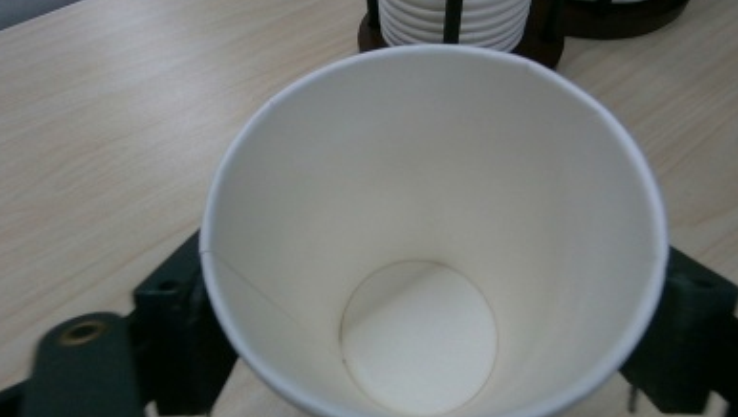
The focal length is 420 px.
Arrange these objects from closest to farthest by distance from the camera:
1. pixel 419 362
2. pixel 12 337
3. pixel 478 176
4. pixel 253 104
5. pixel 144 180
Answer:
pixel 478 176, pixel 419 362, pixel 12 337, pixel 144 180, pixel 253 104

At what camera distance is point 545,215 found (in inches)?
3.29

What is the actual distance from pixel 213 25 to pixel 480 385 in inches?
10.44

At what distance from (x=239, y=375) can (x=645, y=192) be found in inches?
5.40

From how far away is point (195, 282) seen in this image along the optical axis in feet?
0.226

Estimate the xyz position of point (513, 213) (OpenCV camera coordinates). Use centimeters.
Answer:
(3.2, 0.1, 9.2)

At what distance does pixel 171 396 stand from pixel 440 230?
0.075 metres

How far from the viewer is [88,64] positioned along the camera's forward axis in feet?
0.856

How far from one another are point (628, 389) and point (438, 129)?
0.110 metres

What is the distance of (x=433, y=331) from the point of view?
12.6cm

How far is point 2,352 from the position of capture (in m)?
0.161

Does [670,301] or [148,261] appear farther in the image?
[148,261]

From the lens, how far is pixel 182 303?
0.212 ft

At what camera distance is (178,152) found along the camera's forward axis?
0.688 ft

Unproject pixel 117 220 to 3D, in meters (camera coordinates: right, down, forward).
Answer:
(-0.114, 0.006, 0.190)

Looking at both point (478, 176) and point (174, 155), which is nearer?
point (478, 176)

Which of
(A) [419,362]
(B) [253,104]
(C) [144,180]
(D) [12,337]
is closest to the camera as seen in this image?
(A) [419,362]

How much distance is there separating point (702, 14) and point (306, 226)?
26.3cm

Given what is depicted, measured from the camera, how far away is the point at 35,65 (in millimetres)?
265

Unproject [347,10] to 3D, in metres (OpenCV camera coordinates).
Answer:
(-0.014, -0.127, 0.262)

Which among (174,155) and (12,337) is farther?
(174,155)

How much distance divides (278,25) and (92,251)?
168 millimetres

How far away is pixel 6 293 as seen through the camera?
17.6 cm
